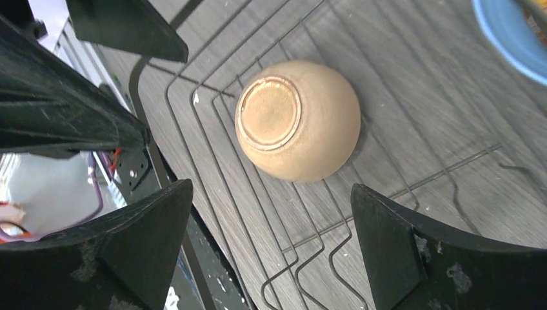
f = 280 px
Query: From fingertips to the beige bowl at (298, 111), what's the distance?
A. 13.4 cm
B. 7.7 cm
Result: B.
